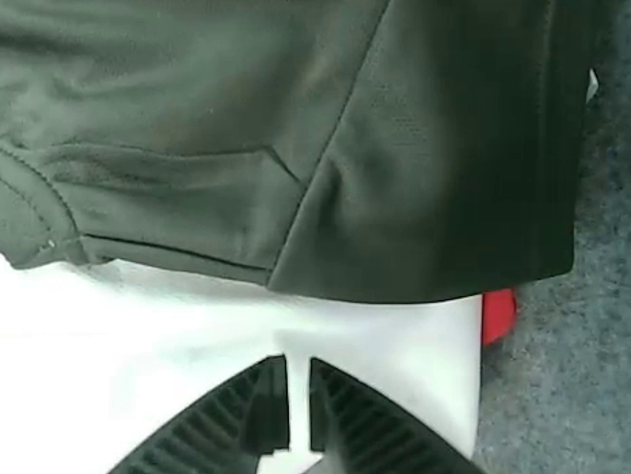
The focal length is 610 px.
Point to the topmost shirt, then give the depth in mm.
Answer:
(231, 91), 167 mm

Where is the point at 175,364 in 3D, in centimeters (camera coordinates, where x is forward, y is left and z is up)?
(16.2, 3.7, -3.4)

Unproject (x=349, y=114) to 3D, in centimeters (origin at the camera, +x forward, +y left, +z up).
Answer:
(16.6, -0.9, 3.3)

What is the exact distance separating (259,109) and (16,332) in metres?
0.089

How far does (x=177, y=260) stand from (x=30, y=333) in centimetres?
4.8

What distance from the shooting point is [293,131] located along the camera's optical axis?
0.557ft

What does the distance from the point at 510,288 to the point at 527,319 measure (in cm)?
4.1

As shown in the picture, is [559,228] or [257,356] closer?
[257,356]

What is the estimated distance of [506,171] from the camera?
17.6 centimetres

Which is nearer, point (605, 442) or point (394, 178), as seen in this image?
point (394, 178)

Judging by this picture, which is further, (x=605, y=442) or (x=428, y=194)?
(x=605, y=442)

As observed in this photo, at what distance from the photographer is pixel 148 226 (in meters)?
0.155

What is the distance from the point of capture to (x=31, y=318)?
16.5cm

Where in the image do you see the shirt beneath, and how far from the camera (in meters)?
(95, 376), 0.161 meters

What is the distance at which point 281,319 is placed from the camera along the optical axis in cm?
16.8

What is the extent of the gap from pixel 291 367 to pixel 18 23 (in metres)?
0.122

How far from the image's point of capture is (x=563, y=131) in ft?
0.607

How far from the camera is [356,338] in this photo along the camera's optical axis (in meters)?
0.177

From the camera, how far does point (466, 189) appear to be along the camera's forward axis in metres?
0.170
